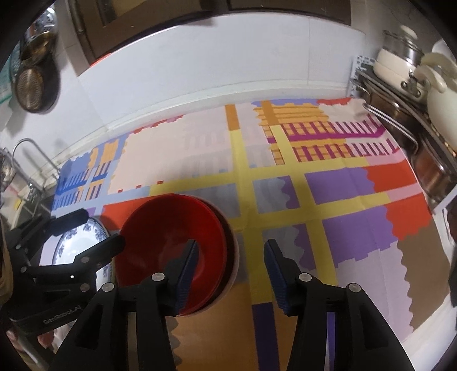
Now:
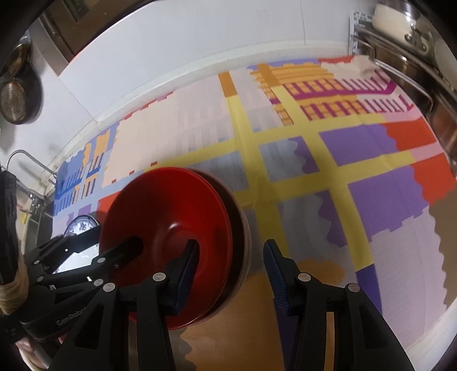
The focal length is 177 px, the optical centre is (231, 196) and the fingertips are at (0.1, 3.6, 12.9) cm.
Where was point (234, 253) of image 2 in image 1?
[227, 264]
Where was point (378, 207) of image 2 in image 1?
[347, 241]
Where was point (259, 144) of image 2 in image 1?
[253, 179]
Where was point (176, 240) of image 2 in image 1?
[175, 250]
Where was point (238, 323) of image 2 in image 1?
[222, 322]
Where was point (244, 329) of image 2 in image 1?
[227, 328]
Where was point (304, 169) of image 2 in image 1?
[288, 205]
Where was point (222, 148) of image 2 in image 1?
[222, 179]
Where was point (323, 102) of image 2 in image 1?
[313, 145]
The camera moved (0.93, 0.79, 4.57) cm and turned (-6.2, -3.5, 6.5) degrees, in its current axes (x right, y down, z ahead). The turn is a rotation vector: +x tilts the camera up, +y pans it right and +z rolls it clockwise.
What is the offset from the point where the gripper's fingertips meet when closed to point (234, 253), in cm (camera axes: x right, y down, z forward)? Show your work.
Match in image 1: (227, 264)
Lens distortion: too large to triangulate
Estimated depth: about 10.0 cm
Right of the camera: about 0.2 cm
Down from the camera: about 3.4 cm
From the fingertips = (right, down, depth) - fingertips = (0.2, 3.4, 10.0) - (0.1, 3.6, 12.9) = (0.1, -0.2, -2.9) cm
Between the fingers? maybe
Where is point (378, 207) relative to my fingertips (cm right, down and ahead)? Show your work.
Match in image 1: (347, 241)
Lens distortion: too large to triangulate
Estimated depth: about 14.8 cm
Right of the camera: about 16.8 cm
Down from the camera: about 1.3 cm
From the fingertips = (right, down, depth) - fingertips = (16.8, 1.3, 14.8) - (0.1, 3.6, 12.9) = (16.7, -2.3, 1.9) cm
Between the fingers? no
